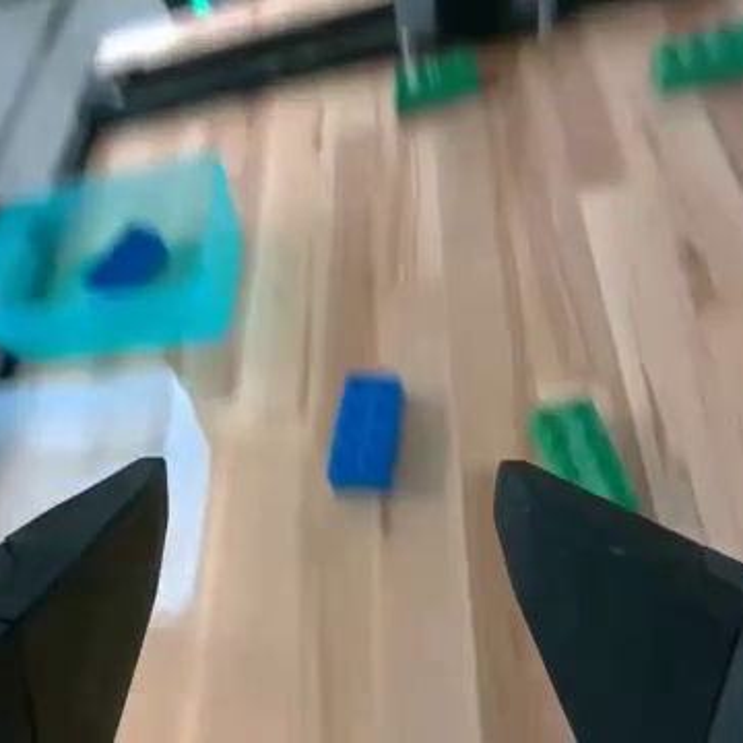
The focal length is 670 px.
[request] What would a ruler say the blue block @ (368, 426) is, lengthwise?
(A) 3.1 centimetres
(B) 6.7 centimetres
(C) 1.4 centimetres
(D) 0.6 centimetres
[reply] (B)
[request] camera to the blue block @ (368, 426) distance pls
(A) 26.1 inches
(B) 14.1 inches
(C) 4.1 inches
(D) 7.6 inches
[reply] (B)
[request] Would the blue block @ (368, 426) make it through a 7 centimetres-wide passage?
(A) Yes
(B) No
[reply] (A)
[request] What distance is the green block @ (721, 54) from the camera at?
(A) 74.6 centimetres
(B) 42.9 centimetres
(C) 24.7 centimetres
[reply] (B)
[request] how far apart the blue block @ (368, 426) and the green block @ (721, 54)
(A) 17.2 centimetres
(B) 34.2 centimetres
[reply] (B)
